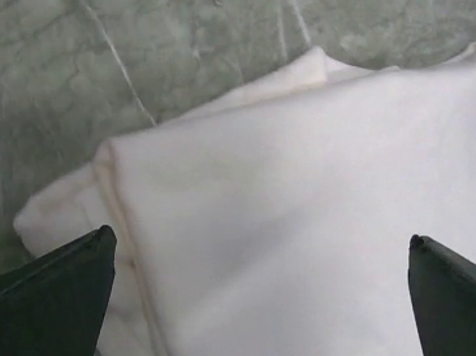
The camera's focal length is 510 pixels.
Is the cloth at (x=260, y=346) on the gripper's line, within 4.5 centimetres? Write 1 for yes and 0 for no. Answer: 0
